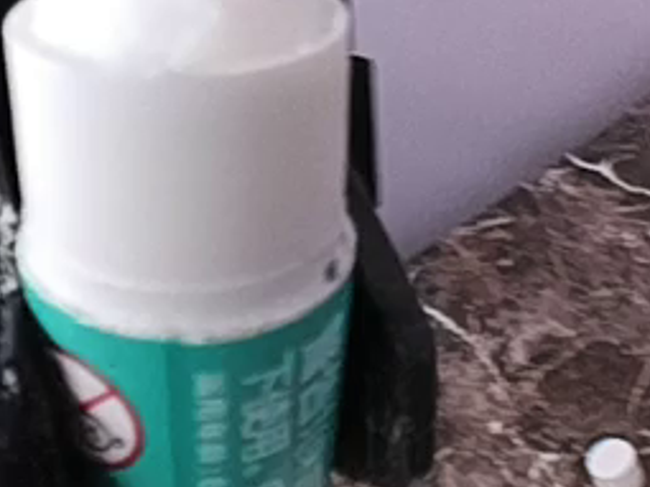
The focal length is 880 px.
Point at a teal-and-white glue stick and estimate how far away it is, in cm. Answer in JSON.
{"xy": [179, 59], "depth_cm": 4.6}
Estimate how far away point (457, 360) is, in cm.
51.5
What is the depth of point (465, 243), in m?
0.60
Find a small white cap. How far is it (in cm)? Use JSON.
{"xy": [615, 465], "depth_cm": 36.6}
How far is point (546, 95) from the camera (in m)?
0.65
